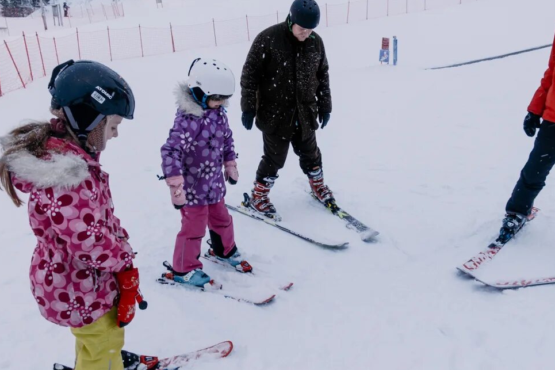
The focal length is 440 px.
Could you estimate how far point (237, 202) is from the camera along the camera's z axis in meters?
4.70

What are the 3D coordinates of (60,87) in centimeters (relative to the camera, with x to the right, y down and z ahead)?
(-84, -38, 175)

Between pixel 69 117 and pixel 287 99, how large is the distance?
2.45 metres

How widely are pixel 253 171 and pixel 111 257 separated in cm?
391

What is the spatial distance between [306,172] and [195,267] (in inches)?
66.2

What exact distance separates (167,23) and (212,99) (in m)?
30.3

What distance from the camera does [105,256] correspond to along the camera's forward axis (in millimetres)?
1815

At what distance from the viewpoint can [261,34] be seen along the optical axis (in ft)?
12.8

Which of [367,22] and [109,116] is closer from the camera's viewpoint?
[109,116]

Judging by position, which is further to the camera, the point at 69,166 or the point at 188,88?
the point at 188,88

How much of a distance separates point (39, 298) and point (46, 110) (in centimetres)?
884

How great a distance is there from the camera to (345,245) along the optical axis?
3.81m

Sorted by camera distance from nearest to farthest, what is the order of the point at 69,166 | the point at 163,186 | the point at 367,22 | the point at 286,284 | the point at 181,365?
1. the point at 69,166
2. the point at 181,365
3. the point at 286,284
4. the point at 163,186
5. the point at 367,22

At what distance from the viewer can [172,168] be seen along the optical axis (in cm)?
282

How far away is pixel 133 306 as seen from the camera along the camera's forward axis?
201 centimetres

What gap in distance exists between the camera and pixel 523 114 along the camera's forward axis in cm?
679

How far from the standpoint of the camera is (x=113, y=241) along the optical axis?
6.02 feet

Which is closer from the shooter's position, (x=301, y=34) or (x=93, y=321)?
(x=93, y=321)

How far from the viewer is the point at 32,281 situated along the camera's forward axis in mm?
1916

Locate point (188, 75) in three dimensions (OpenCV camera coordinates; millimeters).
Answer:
(-591, -736, 2964)

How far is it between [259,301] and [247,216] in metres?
1.43

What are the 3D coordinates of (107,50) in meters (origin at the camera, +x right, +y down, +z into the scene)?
(-8.30, -6.59, 21.82)

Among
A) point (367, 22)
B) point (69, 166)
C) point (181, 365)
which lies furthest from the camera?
point (367, 22)
